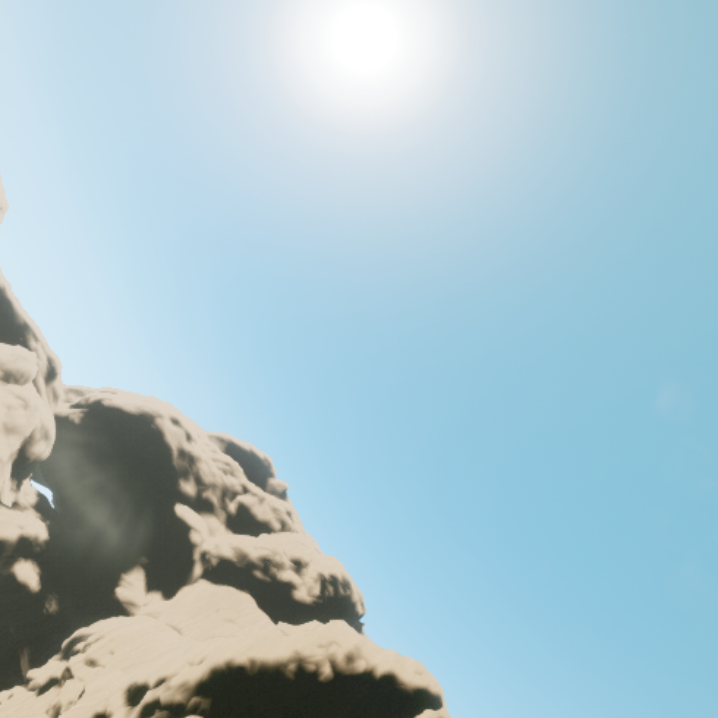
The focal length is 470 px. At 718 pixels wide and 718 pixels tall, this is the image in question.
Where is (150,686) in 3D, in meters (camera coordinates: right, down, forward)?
(-14.61, 22.82, 30.36)

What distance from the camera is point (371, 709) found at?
93.6 ft

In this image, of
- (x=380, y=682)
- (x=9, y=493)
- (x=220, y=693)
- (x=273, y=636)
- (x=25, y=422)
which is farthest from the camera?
(x=25, y=422)

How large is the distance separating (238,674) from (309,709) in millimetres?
4953

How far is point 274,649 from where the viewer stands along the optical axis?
29.3 m

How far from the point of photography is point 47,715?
1343 inches

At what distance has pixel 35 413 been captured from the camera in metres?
76.5

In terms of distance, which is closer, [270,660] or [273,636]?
[270,660]

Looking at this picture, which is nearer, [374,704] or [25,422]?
[374,704]

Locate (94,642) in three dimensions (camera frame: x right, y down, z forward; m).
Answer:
(-26.59, 28.43, 43.71)

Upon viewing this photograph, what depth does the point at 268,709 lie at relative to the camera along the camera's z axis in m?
26.9

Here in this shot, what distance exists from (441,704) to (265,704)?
1217 centimetres

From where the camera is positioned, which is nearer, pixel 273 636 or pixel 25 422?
pixel 273 636

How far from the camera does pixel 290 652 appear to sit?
96.7 ft

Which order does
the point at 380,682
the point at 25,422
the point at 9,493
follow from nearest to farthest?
the point at 380,682 → the point at 9,493 → the point at 25,422

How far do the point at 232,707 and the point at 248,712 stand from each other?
104 centimetres

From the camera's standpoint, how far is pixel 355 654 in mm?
29654

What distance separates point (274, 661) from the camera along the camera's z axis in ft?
94.3

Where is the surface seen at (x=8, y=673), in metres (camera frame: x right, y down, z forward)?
(-59.99, 53.65, 73.39)

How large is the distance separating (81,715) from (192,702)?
31.4 ft

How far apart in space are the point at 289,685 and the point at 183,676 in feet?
23.2

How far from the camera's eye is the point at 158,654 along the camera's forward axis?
4283 cm

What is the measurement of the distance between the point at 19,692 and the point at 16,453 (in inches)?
1568
